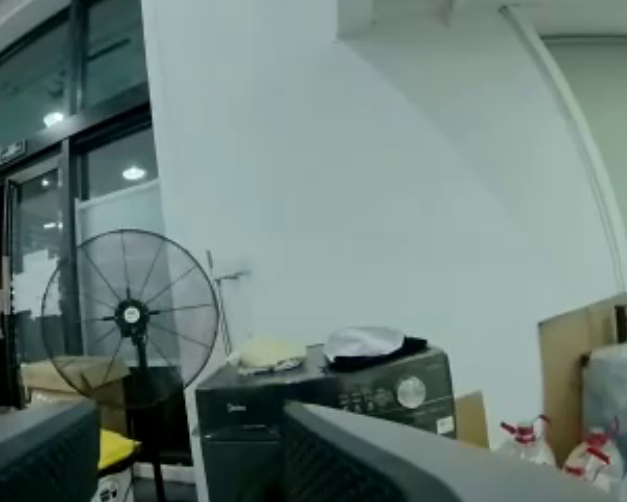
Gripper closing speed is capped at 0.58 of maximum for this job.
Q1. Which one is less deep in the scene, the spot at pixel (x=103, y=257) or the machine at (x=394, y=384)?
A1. the machine at (x=394, y=384)

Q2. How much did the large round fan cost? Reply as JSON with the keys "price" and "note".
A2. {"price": null, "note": "The photo can't show what the fan cost."}

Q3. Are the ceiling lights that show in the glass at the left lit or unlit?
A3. They are lit.

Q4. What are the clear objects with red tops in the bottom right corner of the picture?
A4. They look like clear plastic jugs with red caps and handles.

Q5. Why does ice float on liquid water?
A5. Ice floats because water expands as it freezes, making ice less dense than liquid water.

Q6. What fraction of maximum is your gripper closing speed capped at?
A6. My gripper closing speed is capped at 0.58 of maximum.

